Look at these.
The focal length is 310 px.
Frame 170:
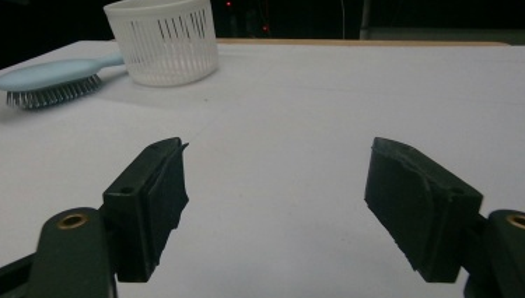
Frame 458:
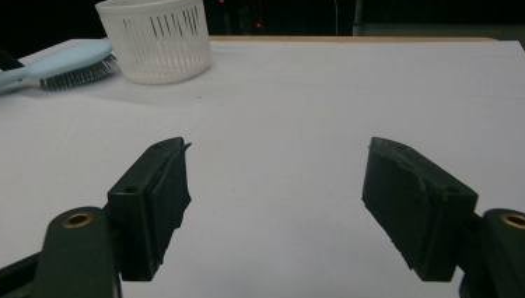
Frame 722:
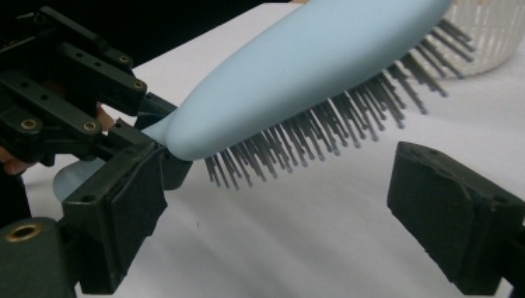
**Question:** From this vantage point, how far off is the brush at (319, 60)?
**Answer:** 88 millimetres

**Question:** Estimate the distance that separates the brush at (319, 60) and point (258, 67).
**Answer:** 20 millimetres

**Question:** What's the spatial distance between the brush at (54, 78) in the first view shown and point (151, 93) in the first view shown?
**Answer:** 110 millimetres

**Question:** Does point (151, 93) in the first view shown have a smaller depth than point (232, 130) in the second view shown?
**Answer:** no

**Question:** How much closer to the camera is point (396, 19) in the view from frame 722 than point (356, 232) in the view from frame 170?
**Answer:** 89 millimetres

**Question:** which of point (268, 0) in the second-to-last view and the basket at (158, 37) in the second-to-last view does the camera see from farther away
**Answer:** point (268, 0) in the second-to-last view

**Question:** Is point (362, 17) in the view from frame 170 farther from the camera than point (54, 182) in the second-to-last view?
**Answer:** yes

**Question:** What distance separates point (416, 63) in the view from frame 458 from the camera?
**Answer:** 350 millimetres

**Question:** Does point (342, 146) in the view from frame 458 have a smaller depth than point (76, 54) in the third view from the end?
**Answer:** yes

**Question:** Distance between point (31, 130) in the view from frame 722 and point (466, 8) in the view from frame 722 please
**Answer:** 274 millimetres

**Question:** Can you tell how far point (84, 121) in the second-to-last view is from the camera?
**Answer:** 318 millimetres

